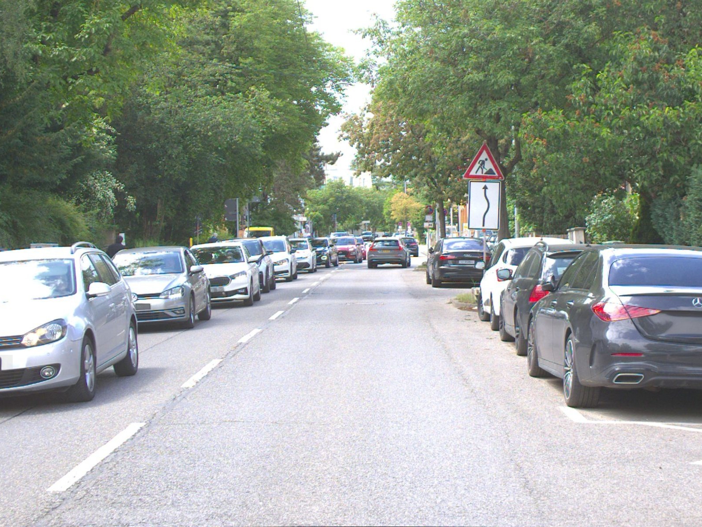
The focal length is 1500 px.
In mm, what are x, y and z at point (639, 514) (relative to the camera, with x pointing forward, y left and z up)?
(8337, -1598, -1383)

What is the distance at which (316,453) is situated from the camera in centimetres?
1058

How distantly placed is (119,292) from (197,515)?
22.6ft

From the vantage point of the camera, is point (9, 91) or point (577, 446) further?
point (9, 91)

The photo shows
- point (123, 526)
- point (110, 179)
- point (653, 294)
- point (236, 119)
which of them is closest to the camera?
point (123, 526)

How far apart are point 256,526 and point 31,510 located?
142 cm

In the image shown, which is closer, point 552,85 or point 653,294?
point 653,294

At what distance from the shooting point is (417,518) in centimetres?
824

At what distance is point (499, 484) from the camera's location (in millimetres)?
9290

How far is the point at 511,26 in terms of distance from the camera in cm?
2840

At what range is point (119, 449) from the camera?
10751 millimetres

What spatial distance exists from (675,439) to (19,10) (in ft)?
80.5

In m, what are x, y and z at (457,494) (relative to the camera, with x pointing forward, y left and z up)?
(8.93, -0.63, -1.36)

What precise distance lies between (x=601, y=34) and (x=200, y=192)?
41164 mm

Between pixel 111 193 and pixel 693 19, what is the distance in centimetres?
3076

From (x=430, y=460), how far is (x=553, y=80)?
1988 centimetres

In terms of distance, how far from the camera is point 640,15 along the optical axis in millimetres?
29432

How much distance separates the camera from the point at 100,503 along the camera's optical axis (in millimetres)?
8727

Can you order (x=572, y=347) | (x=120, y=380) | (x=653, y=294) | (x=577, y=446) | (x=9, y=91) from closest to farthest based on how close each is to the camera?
(x=577, y=446), (x=653, y=294), (x=572, y=347), (x=120, y=380), (x=9, y=91)

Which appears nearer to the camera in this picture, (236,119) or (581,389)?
(581,389)

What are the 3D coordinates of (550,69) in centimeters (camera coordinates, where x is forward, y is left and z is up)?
(2811, -374, 360)

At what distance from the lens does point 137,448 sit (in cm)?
1082

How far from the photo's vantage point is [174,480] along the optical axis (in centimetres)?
936
